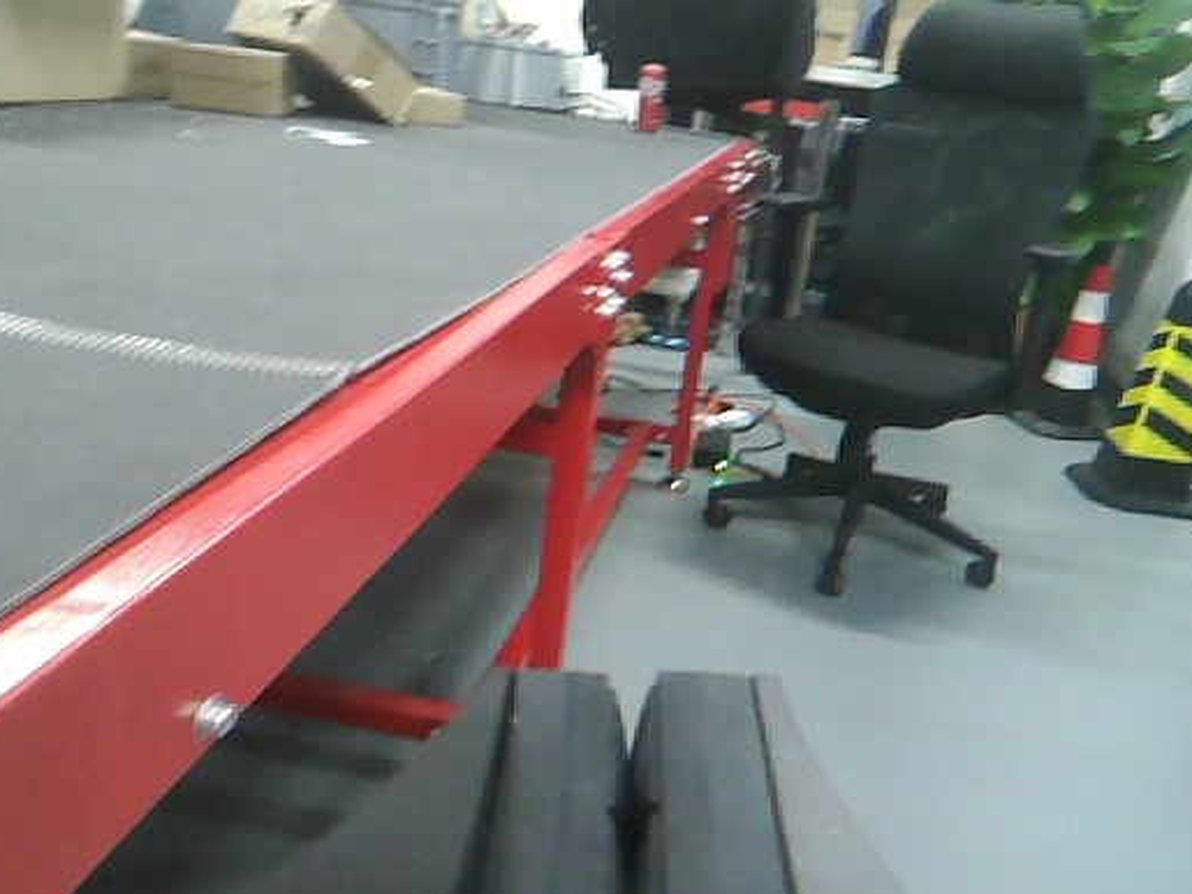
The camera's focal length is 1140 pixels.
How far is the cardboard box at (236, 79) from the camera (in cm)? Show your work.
Physical span ≈ 19.6 cm
Opposite edges: (171, 74), (293, 85)
Apparent span = √((293 − 171)² + (85 − 74)²) = 122 px
Depth = focal length × physical span / apparent span = 1140 × 19.6 / 122 = 183.1 cm
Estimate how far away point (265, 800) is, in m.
1.523
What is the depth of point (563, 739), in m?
0.107
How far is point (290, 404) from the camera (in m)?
0.664
